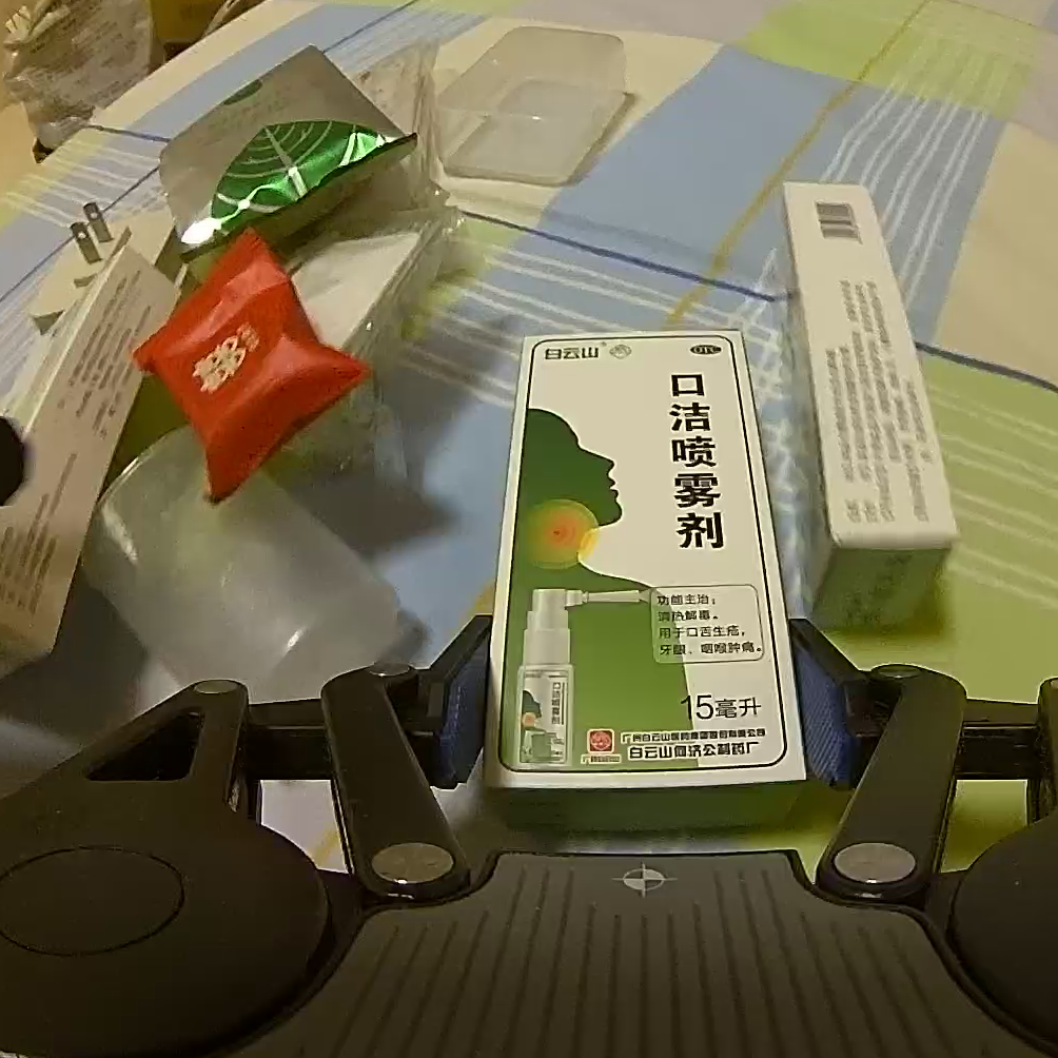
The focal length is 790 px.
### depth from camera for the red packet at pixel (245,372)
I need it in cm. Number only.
16.3

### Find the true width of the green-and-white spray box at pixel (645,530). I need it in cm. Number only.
4.8

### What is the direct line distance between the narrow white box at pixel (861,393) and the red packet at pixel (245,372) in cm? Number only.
13.8

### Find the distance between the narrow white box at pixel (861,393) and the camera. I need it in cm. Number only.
16.9

